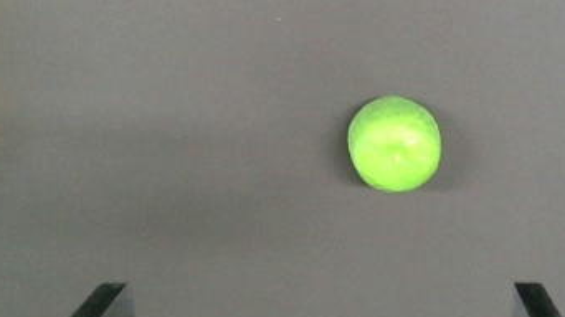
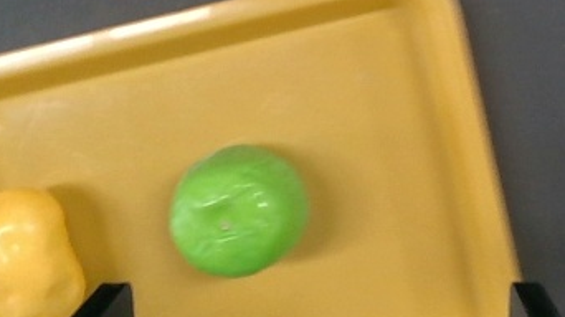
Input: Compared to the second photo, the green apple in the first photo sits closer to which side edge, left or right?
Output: right
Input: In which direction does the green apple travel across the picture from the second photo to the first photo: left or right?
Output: right
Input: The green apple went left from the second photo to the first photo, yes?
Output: no
